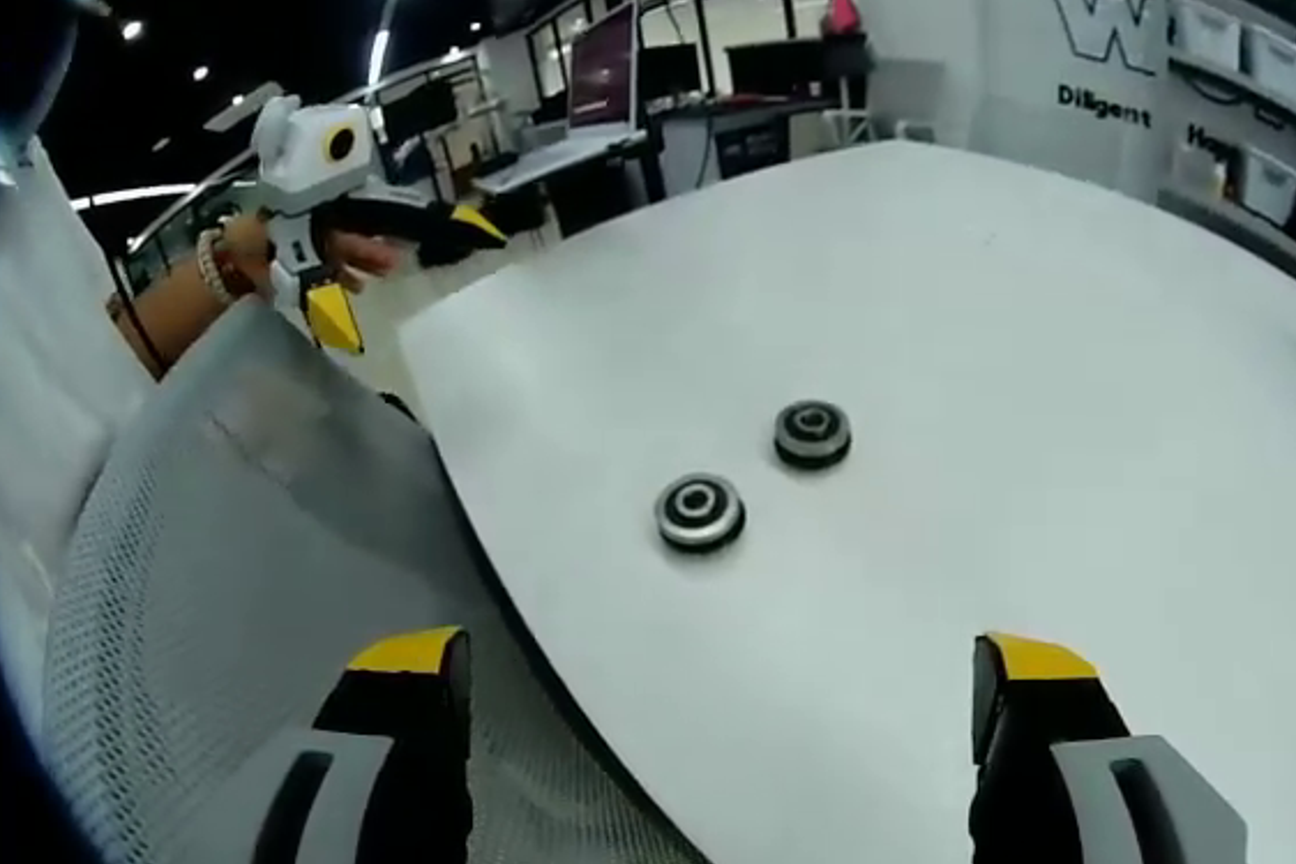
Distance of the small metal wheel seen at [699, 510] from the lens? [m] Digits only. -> 0.226
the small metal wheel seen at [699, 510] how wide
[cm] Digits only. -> 4.1
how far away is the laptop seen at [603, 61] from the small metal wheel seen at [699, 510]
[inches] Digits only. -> 33.3
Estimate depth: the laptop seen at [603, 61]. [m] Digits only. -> 0.705
